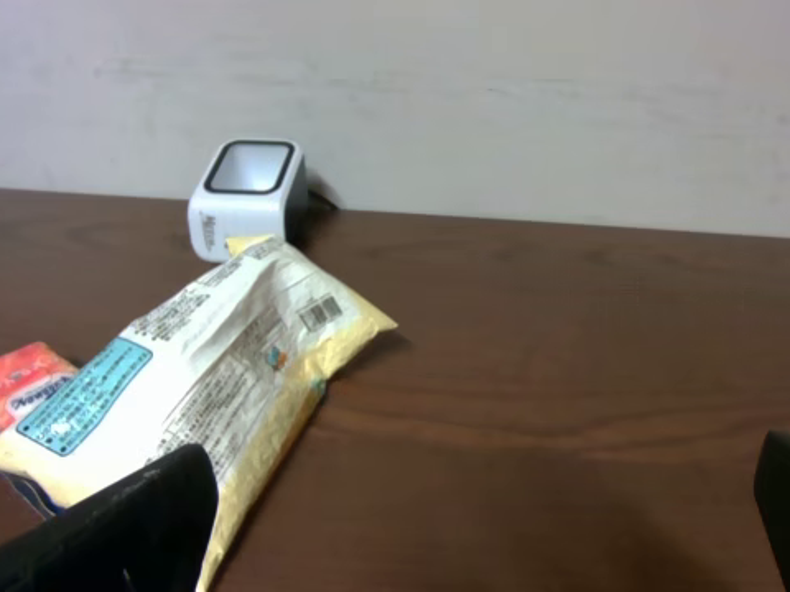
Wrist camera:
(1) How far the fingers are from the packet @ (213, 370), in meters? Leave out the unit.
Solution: 0.225
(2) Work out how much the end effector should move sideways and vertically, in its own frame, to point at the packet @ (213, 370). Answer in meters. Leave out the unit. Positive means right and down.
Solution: -0.136, 0.079
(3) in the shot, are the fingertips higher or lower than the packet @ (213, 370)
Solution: lower
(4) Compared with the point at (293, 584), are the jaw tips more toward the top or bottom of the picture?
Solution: top
